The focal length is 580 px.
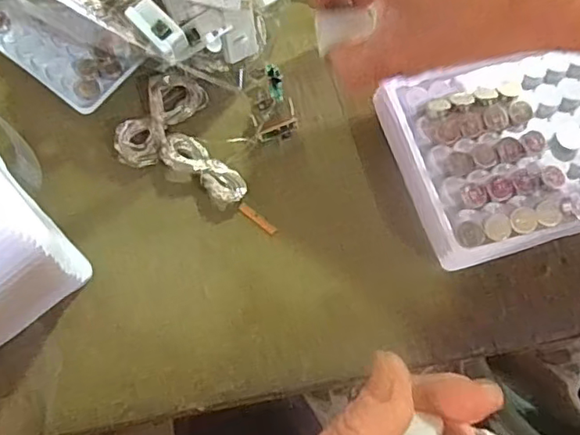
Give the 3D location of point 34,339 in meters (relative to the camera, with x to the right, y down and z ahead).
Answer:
(-0.116, 0.055, 0.256)

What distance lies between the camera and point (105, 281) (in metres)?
0.27

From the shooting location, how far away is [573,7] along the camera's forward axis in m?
0.19

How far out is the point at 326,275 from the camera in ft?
0.88

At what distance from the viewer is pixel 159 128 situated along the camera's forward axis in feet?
0.95

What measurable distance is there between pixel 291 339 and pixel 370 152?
0.10 m

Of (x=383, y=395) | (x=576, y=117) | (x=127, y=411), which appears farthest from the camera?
(x=576, y=117)

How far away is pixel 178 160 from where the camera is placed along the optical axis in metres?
0.28

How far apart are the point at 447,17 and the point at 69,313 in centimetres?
20.3

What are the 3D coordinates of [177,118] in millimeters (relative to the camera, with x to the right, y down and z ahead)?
(-58, -51, 293)

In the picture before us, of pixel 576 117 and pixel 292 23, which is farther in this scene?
pixel 292 23

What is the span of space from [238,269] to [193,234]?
28 mm

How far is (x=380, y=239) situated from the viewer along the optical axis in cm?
27.4

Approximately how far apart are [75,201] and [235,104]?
9.4 cm

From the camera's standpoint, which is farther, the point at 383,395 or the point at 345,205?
the point at 345,205

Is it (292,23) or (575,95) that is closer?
(575,95)

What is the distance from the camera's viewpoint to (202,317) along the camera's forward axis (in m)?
0.26

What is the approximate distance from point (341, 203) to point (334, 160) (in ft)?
0.08

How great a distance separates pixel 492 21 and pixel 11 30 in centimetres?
25.3

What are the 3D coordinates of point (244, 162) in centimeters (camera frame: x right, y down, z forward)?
(-2.3, -2.7, 28.6)

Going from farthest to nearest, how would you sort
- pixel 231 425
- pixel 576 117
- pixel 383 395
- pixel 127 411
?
pixel 231 425, pixel 576 117, pixel 127 411, pixel 383 395

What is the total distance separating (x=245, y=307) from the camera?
26.1 centimetres

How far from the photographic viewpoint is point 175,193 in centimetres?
28.3
